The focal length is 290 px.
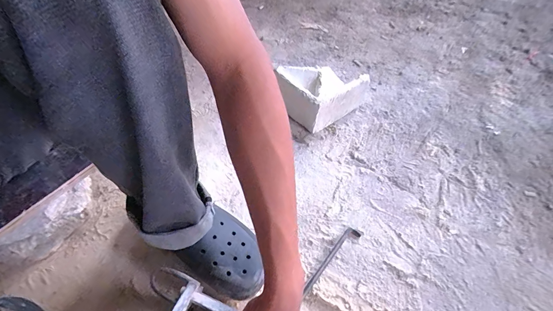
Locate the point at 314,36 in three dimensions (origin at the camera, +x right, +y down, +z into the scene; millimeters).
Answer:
(134, -417, 1020)

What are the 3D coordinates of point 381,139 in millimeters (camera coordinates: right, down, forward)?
(277, -43, 767)

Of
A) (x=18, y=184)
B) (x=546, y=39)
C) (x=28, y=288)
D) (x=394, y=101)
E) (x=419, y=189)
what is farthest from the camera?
(x=546, y=39)

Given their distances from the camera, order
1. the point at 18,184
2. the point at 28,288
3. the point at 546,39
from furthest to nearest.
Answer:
the point at 546,39
the point at 28,288
the point at 18,184

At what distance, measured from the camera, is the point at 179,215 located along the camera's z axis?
35.7cm

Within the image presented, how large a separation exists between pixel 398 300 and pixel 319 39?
2.718 feet

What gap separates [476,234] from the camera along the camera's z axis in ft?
2.001

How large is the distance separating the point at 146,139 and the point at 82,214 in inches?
16.21

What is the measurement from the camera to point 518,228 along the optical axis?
0.627 metres

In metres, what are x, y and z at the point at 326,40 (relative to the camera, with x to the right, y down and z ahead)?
(0.176, -0.401, 1.012)

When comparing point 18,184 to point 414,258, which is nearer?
point 18,184

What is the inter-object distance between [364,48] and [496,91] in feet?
1.418

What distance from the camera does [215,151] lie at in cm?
67.3

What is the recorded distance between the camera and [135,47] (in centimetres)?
20.0

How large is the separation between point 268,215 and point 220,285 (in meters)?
0.255

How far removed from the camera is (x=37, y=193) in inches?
17.70

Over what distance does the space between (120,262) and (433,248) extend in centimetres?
59.7

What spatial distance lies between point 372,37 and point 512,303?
0.871 meters

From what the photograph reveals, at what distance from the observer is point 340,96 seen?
0.695m

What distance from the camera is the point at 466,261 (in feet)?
1.875

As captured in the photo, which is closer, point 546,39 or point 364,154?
point 364,154

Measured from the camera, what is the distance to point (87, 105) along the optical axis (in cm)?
22.2
